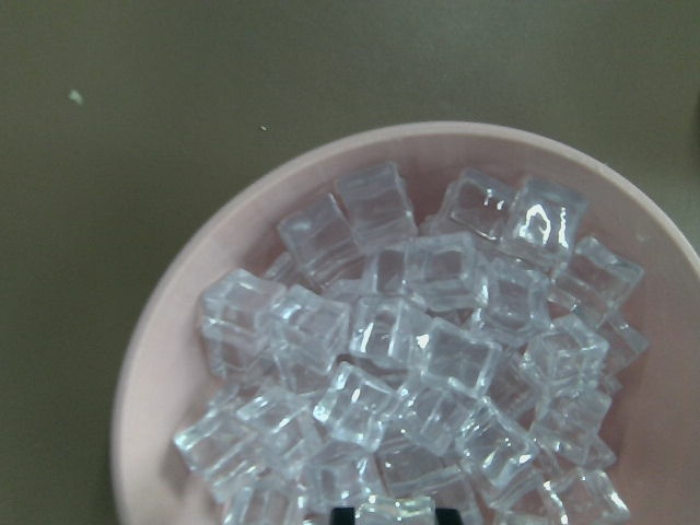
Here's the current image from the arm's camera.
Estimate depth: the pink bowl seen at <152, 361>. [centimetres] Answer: 15.1 centimetres
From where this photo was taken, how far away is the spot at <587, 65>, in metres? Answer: 0.249 metres
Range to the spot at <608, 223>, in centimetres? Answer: 17.6 centimetres
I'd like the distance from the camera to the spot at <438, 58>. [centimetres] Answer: 24.2 centimetres
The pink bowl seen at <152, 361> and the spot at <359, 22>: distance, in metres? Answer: 0.177 metres
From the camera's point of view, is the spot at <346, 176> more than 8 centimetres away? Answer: yes
